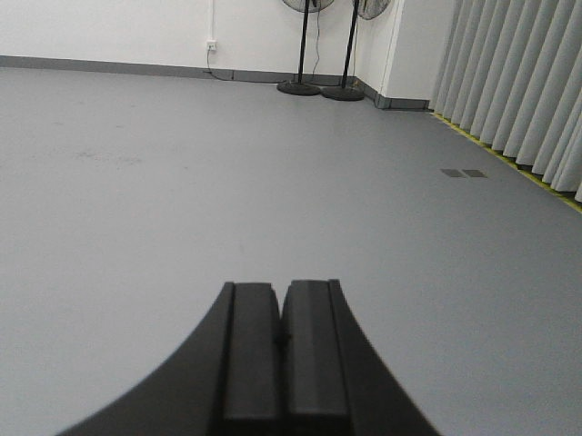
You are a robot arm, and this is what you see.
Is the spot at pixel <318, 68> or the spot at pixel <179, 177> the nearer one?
The spot at pixel <179, 177>
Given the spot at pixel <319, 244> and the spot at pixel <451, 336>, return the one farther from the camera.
The spot at pixel <319, 244>
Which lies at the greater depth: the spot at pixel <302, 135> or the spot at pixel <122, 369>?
The spot at pixel <302, 135>
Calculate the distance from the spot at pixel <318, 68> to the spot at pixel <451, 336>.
Approximately 10.3 ft
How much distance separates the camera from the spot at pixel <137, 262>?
Approximately 5.1 ft
